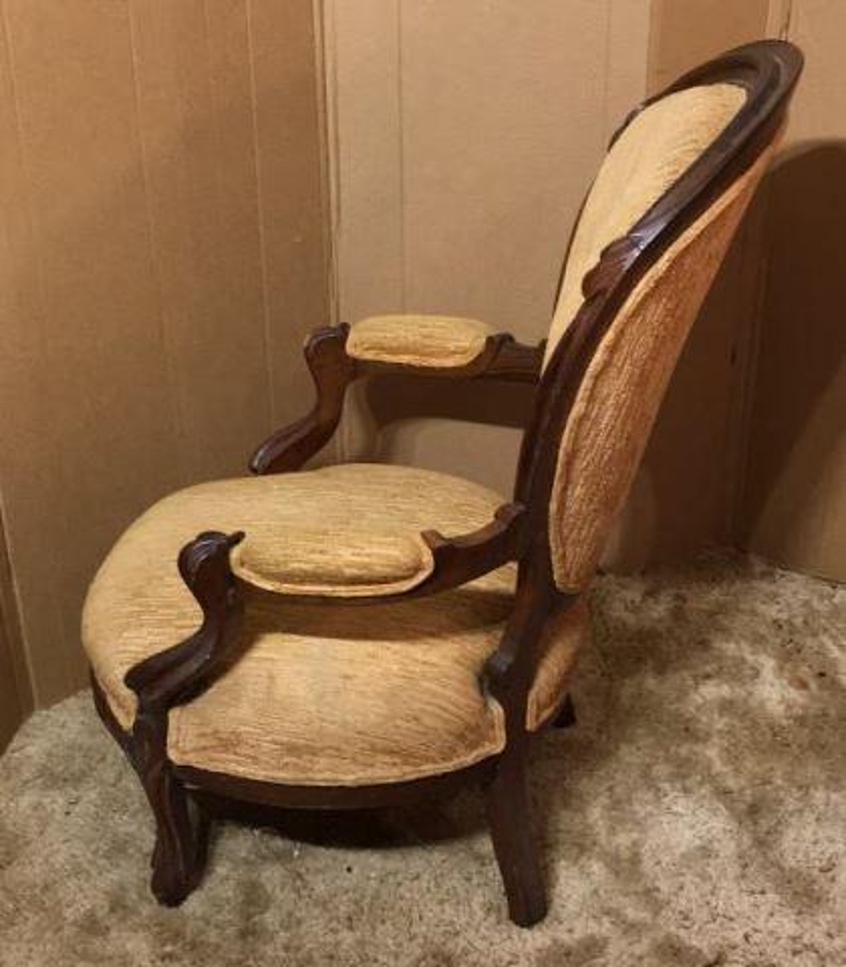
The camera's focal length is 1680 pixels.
Can u tell how long the curved chair back is
In meters, please.

0.58 m

What is the real-world size of the seat cushion located at 321,647 at its longest? In meters, please.

0.54 m

the depth at the seat cushion located at 321,647? In meters, please.

1.89 m

Work out how far the upholstered armchair located at 421,557 is from the carved walnut frame located at 452,555. In meters, please.

0.03 m

What's the depth of the curved chair back in this frame? In meters, please.

1.70 m

